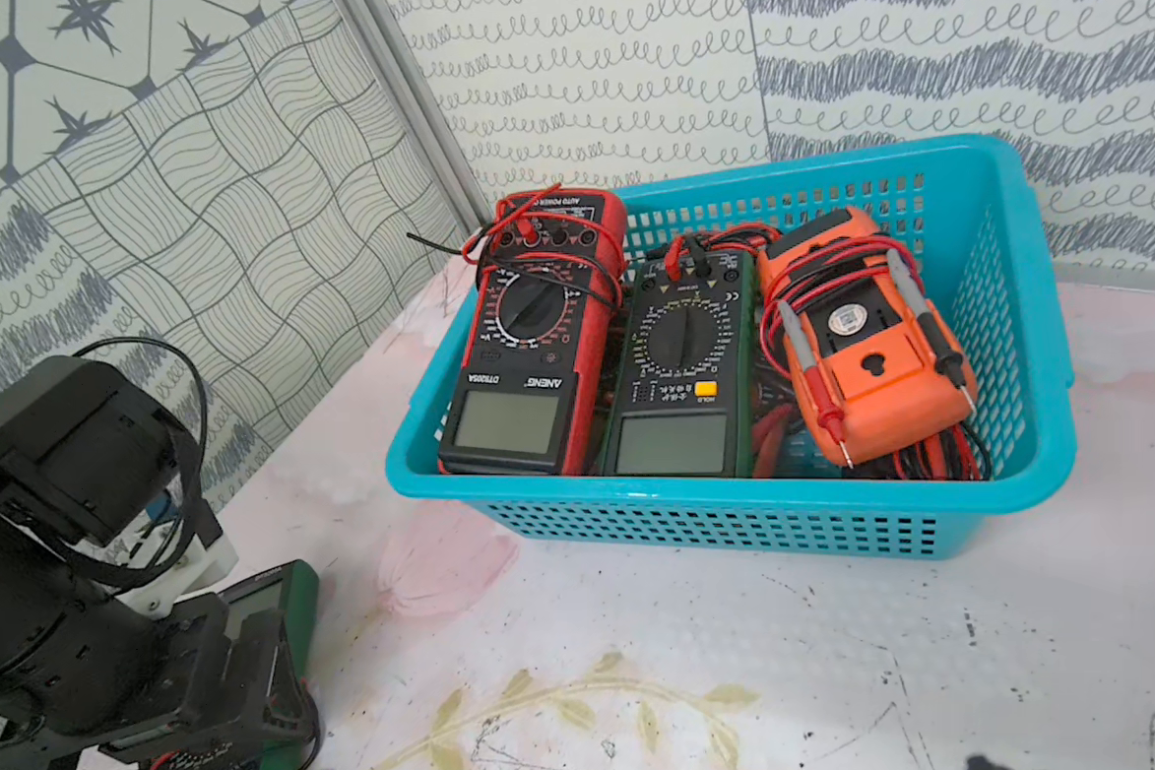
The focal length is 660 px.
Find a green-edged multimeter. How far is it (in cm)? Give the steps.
Pixel: (679, 413)
Edges: (621, 361), (751, 363)
Size in pixels = √((751 − 621)² + (363 − 361)²) = 130 px
True size ≈ 7.9 cm
Depth = focal length × true size / size in pixels = 660 × 7.9 / 130 = 40.1 cm
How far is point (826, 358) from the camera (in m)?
0.36
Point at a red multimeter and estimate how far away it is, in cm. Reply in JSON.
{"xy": [554, 236], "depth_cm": 40.7}
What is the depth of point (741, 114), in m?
0.53
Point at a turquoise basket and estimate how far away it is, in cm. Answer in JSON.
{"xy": [941, 191], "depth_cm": 42.6}
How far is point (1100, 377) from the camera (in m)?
0.40
